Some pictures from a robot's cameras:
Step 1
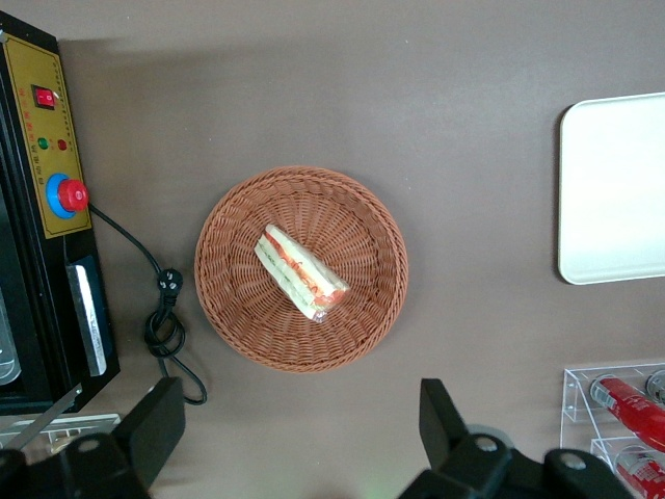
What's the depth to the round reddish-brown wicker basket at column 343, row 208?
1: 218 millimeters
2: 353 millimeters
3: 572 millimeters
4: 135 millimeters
3
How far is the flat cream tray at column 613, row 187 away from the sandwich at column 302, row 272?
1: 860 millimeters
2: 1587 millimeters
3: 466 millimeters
3
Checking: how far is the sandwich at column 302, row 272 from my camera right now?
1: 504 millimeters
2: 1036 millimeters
1
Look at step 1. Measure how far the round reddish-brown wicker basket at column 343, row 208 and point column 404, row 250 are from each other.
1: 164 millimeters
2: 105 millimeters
2
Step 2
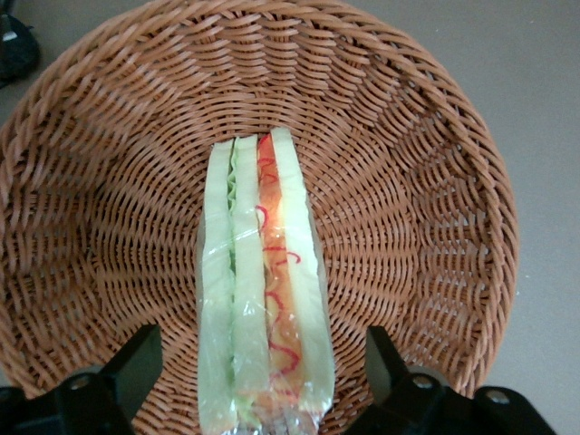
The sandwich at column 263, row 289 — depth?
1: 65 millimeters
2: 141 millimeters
2
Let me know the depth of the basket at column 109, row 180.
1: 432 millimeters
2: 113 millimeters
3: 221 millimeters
3
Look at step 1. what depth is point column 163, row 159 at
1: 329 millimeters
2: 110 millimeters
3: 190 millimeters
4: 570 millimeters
4
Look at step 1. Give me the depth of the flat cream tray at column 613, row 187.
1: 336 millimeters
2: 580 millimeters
2
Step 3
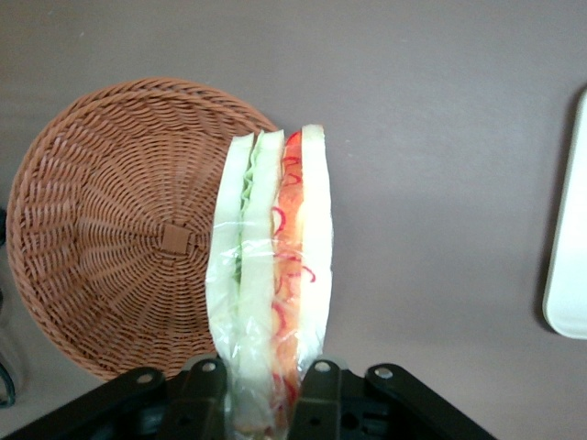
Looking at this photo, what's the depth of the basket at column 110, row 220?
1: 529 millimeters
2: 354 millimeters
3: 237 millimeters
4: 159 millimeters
2
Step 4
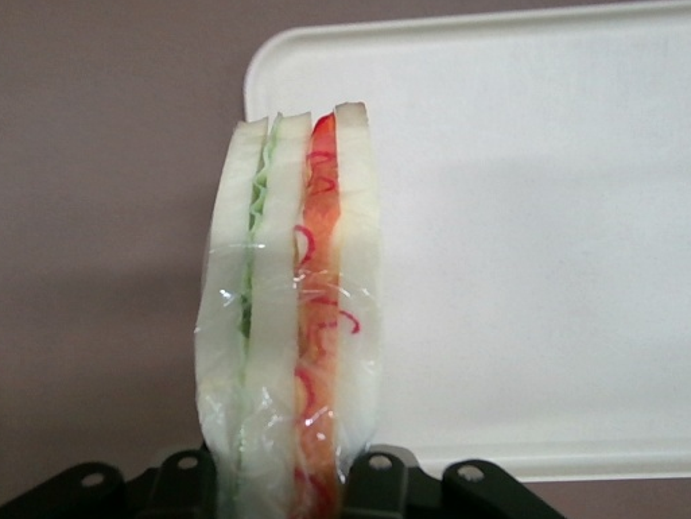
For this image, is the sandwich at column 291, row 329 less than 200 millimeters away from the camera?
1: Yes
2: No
1
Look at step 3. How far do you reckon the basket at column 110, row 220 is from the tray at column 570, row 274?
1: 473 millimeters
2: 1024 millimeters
1
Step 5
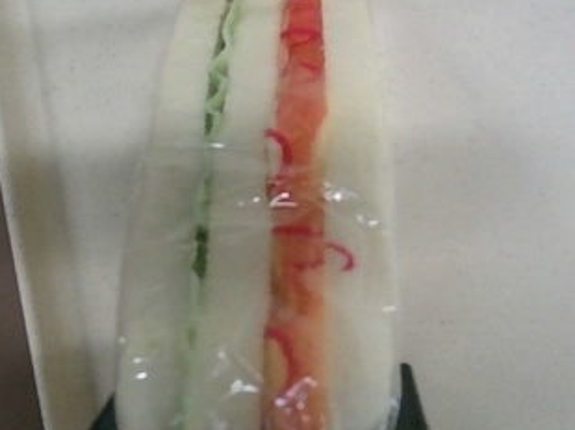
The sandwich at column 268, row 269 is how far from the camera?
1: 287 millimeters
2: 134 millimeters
2
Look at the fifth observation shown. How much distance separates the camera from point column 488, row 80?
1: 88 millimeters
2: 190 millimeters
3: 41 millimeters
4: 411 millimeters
2
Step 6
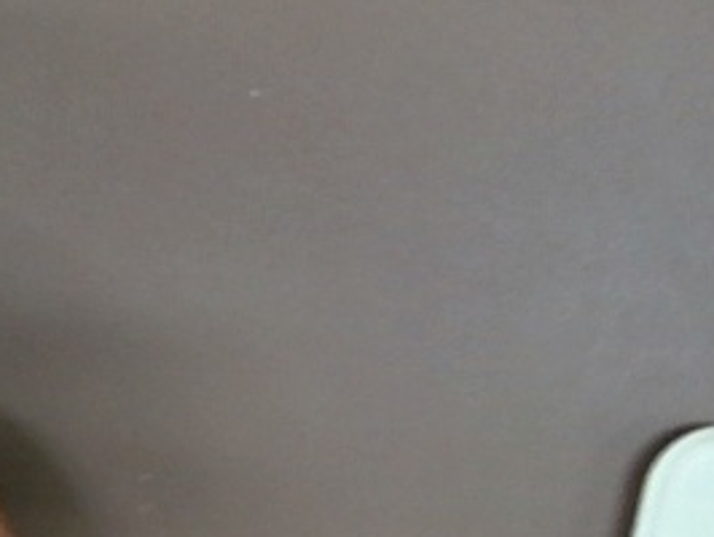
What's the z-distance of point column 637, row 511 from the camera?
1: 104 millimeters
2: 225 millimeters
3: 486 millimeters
3
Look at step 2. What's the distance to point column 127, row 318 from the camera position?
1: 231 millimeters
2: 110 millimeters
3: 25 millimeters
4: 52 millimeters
1
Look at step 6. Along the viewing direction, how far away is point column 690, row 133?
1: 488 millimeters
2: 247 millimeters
1
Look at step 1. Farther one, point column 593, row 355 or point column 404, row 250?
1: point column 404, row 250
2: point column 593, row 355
2
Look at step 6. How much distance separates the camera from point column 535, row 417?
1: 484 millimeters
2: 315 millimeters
1
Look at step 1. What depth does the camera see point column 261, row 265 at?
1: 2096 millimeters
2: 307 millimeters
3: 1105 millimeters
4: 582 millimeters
4
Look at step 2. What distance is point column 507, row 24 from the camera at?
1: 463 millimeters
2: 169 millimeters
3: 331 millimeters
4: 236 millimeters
4
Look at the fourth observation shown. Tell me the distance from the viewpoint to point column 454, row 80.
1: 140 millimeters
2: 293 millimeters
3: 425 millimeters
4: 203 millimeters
2
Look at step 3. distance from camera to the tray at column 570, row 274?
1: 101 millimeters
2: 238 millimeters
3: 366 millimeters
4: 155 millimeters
3
